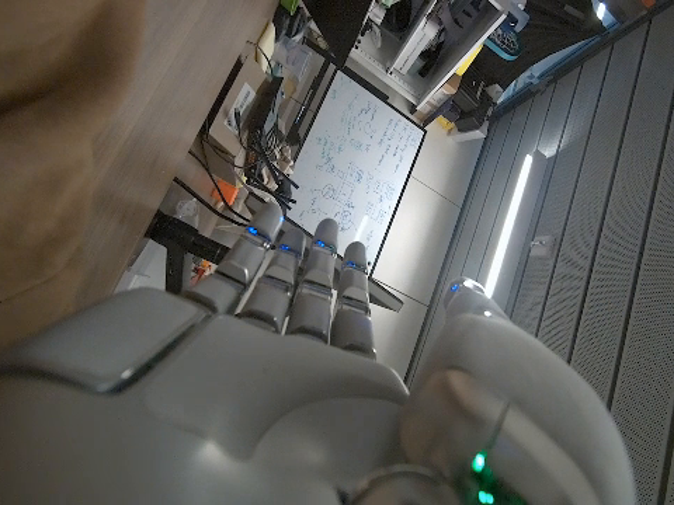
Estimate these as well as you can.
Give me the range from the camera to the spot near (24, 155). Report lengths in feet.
0.4
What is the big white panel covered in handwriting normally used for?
writing and sketching ideas with markers
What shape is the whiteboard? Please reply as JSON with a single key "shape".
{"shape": "rectangle"}
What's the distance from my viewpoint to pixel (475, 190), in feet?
8.3
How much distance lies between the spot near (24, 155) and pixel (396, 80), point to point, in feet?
8.4
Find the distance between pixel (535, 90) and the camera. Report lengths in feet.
7.6
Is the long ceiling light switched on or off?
switched on
